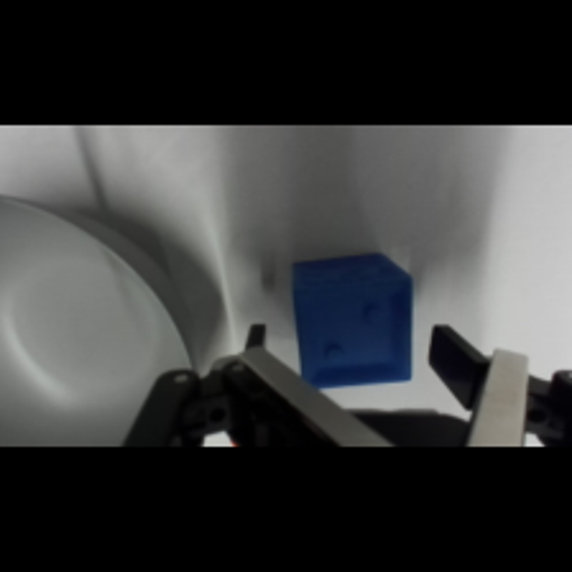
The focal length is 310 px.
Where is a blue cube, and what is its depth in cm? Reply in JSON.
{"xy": [353, 317], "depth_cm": 14.0}
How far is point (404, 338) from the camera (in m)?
0.143
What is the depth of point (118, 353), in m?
0.196
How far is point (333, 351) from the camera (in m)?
0.145
